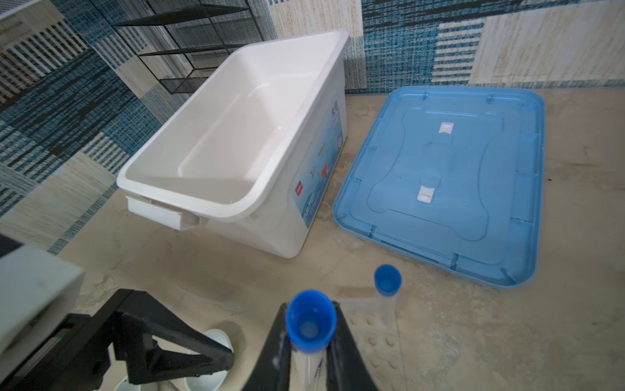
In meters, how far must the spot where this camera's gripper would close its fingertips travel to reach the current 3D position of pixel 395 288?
0.068

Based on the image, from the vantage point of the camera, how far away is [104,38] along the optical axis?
597 millimetres

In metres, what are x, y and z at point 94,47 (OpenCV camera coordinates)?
(-0.568, -0.360, 0.582)

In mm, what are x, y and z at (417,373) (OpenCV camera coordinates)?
(113, 177, 229)

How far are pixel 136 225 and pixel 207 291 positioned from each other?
28.1cm

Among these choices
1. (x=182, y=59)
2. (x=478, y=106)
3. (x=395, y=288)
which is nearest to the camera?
(x=395, y=288)

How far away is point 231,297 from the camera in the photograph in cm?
33.5

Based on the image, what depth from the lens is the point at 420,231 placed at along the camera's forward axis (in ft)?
0.996

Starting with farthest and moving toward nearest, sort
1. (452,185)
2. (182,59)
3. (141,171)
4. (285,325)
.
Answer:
(182,59)
(452,185)
(141,171)
(285,325)

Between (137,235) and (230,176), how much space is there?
25.1cm

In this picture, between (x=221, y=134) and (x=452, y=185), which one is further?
(x=221, y=134)

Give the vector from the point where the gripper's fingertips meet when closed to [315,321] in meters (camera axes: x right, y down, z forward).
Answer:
(0.003, -0.009, -0.018)

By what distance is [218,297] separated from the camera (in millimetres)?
341

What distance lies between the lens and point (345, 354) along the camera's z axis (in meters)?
0.066

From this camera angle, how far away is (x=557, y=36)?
354 mm

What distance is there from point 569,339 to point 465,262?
0.321 ft

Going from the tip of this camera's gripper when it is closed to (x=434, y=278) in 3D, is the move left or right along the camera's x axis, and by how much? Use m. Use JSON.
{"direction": "right", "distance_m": 0.156}

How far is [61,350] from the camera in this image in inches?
4.56

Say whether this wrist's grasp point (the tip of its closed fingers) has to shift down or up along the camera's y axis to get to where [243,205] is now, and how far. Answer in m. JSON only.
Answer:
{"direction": "up", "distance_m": 0.040}

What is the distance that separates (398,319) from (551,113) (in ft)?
1.297

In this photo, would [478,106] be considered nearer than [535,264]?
No

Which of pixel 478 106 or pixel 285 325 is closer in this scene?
pixel 285 325

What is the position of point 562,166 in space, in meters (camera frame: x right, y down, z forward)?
(0.349, -0.033, 0.302)

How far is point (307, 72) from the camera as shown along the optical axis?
402 mm

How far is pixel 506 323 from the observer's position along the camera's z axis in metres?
0.232

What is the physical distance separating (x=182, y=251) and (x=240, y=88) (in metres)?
0.313

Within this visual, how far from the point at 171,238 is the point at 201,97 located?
264mm
